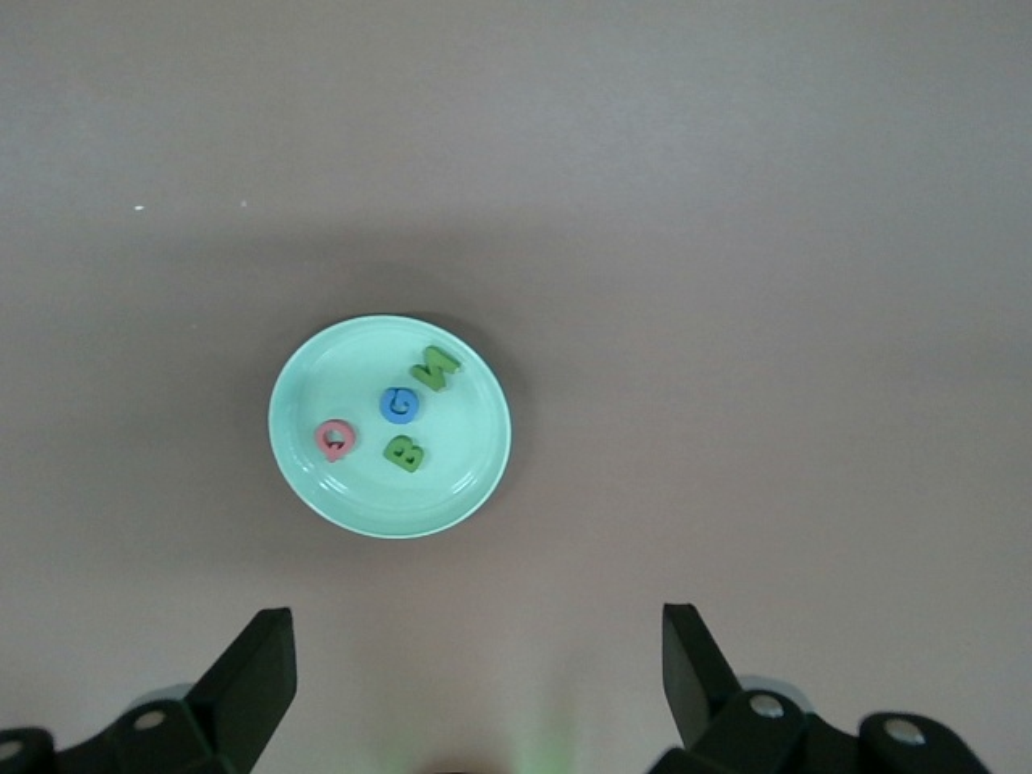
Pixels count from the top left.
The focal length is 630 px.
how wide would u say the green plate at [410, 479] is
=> 0.198 meters
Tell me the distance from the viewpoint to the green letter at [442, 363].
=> 0.513 meters
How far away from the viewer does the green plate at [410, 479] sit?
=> 0.552 meters
